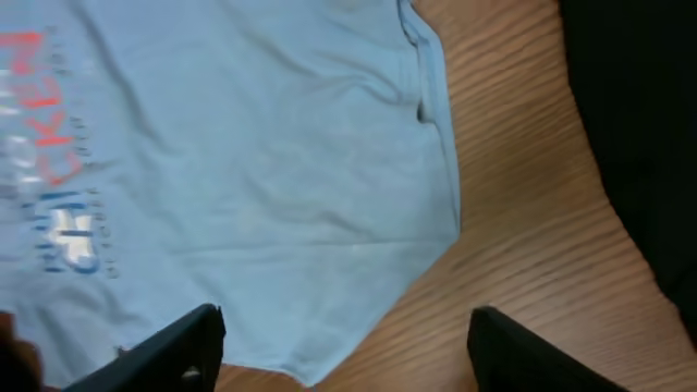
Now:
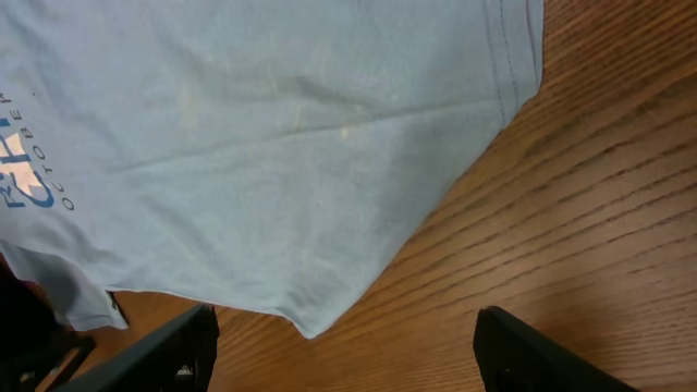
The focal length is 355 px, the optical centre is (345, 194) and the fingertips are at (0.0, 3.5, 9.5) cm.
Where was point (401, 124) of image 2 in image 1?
[389, 247]
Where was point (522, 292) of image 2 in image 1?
[451, 352]
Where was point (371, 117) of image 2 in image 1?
[372, 240]
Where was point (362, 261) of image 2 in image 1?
[354, 329]
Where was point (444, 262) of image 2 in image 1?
[405, 332]
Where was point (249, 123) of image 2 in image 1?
[291, 234]
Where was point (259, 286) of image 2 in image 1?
[271, 347]
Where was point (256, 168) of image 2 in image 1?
[289, 262]
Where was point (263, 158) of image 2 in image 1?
[295, 256]
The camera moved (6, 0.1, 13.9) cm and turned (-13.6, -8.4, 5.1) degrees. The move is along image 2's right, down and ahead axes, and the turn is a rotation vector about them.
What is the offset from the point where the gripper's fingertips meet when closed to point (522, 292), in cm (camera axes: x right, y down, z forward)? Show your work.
Same point in image 1: (451, 352)
Lens distortion: small
Corrected for the turn = (451, 352) rotated by (13.6, 8.4, -5.1) degrees = (511, 253)
Parallax in y = 253 - 292 = -39 px
Pixels from centre = 253 - 194 = 59 px
Depth = (focal length · move down - pixels from centre · move ahead) / parallax = (355 · 0.1 - 59 · 13.9) / (-39) = (35.5 - 820.1) / (-39) = -784.6 / (-39) = 20.1 cm
Right of the camera = (x - centre x) · depth / focal length = (522 - 345) · 20.1 / 355 = 10.0 cm
Down from the camera = (y - centre y) · depth / focal length = (292 - 194) · 20.1 / 355 = 5.5 cm
Offset = (right, down, depth) - fingertips = (10.0, 5.5, 20.1) - (0.0, 3.5, 9.5) = (10.0, 2.0, 10.6) cm
Would closing now pinch that exact spot? no
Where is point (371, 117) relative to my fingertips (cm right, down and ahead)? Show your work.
Same point in image 1: (372, 240)
Lens distortion: small
Corrected for the turn = (372, 240) rotated by (13.6, 8.4, -5.1) degrees = (426, 150)
Parallax in x = 426 - 371 = 55 px
Pixels from centre = 426 - 345 = 81 px
Depth = (focal length · move right - pixels from centre · move ahead) / parallax = (355 · 6 - 81 · 13.9) / 55 = (2130 - 1125.9) / 55 = 1004.1 / 55 = 18.3 cm
Right of the camera = (x - centre x) · depth / focal length = (371 - 345) · 18.3 / 355 = 1.3 cm
Down from the camera = (y - centre y) · depth / focal length = (117 - 194) · 18.3 / 355 = -4.0 cm
Offset = (right, down, depth) - fingertips = (1.3, -4.0, 18.3) - (0.0, 3.5, 9.5) = (1.3, -7.5, 8.8) cm
Would closing now pinch that exact spot? no
